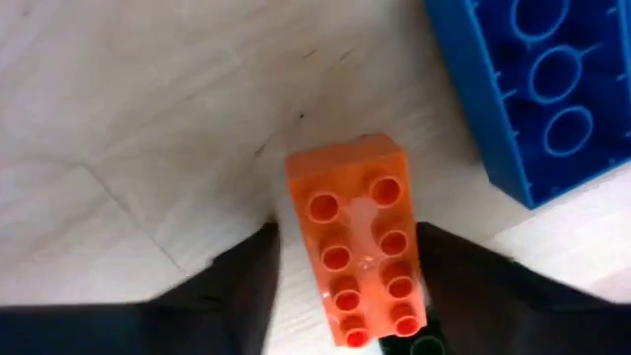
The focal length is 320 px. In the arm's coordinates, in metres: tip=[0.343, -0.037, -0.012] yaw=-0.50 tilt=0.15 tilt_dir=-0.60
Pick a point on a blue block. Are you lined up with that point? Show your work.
Blue block: pixel (535, 128)
Spot straight below the gripper: (346, 233)
Error right in the picture ≈ 0.038 m
Error up in the picture ≈ 0.040 m
Picture right, in the arm's axes = (cos(yaw), sin(yaw)) = (cos(-0.50), sin(-0.50)) = (0.878, -0.479)
Picture up, in the arm's axes = (-sin(yaw), cos(yaw)) = (0.479, 0.878)
Move = error right × picture right + error up × picture up = 0.038 × (0.878, -0.479) + 0.040 × (0.479, 0.878) = (0.053, 0.017) m
Goal = tip + move = (0.343, -0.037) + (0.053, 0.017) = (0.396, -0.020) m
Length of the move = √(0.053² + 0.017²) = 0.056 m
Lined up (within 0.02 m)? 0.056 ≥ 0.02, so no
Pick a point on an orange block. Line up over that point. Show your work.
Orange block: pixel (349, 183)
Spot straight below the gripper: (346, 233)
Error right in the picture ≈ -0.006 m
Error up in the picture ≈ 0.028 m
Picture right, in the arm's axes = (cos(yaw), sin(yaw)) = (cos(-0.50), sin(-0.50)) = (0.878, -0.479)
Picture up, in the arm's axes = (-sin(yaw), cos(yaw)) = (0.479, 0.878)
Move = error right × picture right + error up × picture up = -0.006 × (0.878, -0.479) + 0.028 × (0.479, 0.878) = (0.008, 0.027) m
Goal = tip + move = (0.343, -0.037) + (0.008, 0.027) = (0.351, -0.010) m
Length of the move = √(0.008² + 0.027²) = 0.028 m
Lined up before moving (within 0.02 m)? 0.028 ≥ 0.02, so no
